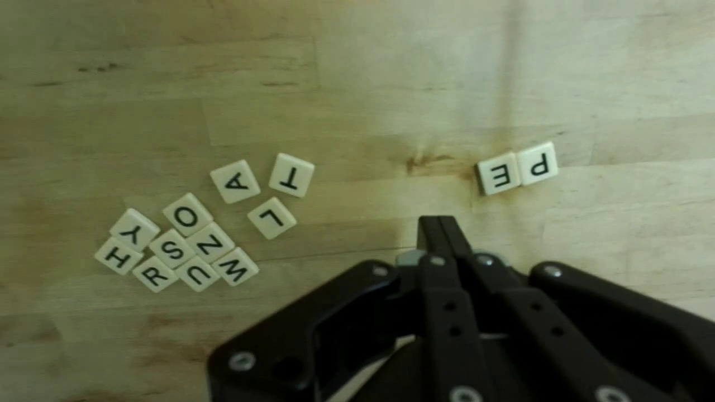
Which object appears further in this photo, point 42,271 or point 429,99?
point 42,271

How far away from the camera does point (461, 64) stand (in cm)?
18.7

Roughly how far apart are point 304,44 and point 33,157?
5.61 inches

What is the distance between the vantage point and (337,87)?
0.189 meters

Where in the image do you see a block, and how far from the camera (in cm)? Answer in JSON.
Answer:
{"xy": [234, 181], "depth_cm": 20.3}

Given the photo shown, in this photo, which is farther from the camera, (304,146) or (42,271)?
(42,271)

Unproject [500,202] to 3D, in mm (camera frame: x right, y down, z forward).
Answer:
(75, 0, 218)

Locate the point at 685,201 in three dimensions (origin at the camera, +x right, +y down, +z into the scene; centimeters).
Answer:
(17.6, -0.1, 22.2)

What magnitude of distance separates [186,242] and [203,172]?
0.040 m

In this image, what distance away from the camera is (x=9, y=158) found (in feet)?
0.649

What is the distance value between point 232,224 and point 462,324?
0.157 metres

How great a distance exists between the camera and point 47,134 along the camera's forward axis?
0.635 feet

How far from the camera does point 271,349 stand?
0.089 m

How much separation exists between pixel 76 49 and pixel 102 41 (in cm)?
1.2

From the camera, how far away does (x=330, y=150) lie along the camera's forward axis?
0.664 ft

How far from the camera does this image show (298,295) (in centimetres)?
24.0

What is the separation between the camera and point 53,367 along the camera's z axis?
0.842 ft

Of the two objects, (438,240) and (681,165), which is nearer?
(438,240)
